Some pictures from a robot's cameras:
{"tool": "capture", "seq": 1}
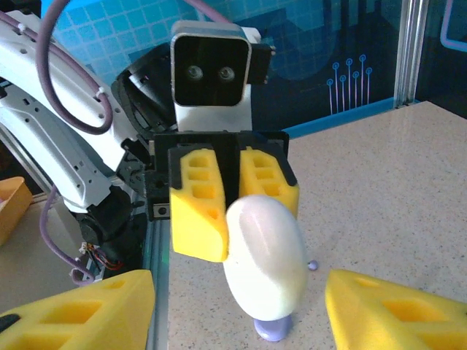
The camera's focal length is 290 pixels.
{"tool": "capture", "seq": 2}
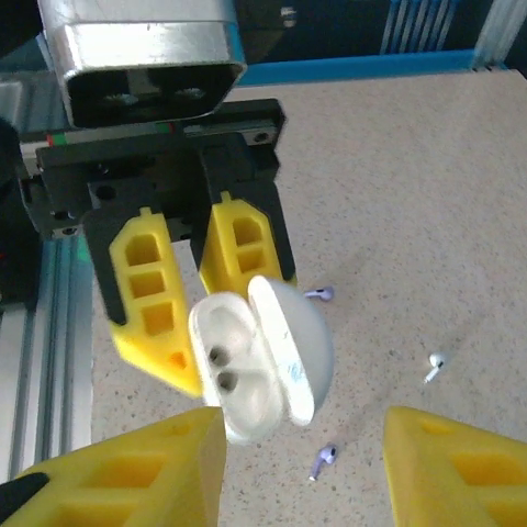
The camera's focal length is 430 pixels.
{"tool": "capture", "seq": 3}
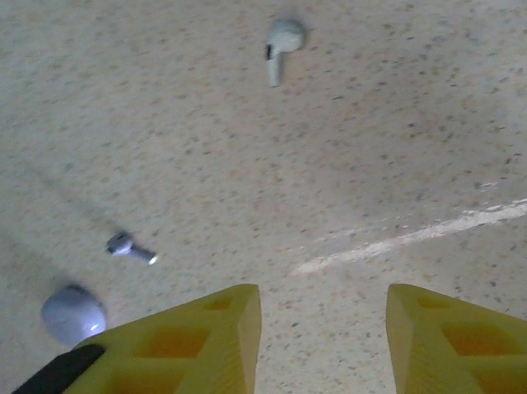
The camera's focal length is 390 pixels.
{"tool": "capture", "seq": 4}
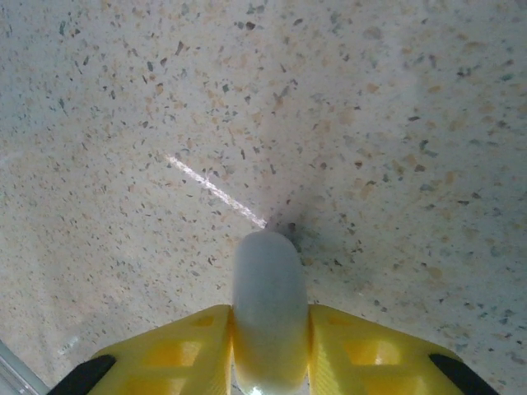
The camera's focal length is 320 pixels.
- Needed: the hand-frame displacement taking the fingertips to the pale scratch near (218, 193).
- The move that takes the tool tip to the pale scratch near (218, 193), in its own frame, is 1.9 cm to the left, 2.0 cm up and 4.4 cm forward.
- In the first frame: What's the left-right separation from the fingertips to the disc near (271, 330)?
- The off-center distance of the disc near (271, 330) from the gripper centerline is 4.5 cm to the right.
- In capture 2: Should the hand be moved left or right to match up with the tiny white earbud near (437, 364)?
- The side of the gripper that the tiny white earbud near (437, 364) is on is the right.
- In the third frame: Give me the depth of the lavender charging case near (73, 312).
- The depth of the lavender charging case near (73, 312) is 28.9 cm.
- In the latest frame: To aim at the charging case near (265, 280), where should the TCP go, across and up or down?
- The in-plane displacement between the gripper axis and the charging case near (265, 280) amounts to 0.1 cm to the left and 1.6 cm up.
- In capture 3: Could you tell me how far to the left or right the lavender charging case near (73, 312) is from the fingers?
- The TCP must translate sideways to align with the lavender charging case near (73, 312), by 18.3 cm to the left.
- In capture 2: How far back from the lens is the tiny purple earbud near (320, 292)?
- From the lens, the tiny purple earbud near (320, 292) is about 44.3 cm away.
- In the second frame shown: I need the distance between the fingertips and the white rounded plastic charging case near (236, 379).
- The straight-line distance between the gripper tips and the white rounded plastic charging case near (236, 379) is 4.8 cm.
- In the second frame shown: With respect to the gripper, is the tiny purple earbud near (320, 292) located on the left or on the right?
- Horizontally, the tiny purple earbud near (320, 292) is offset from the gripper to the right.
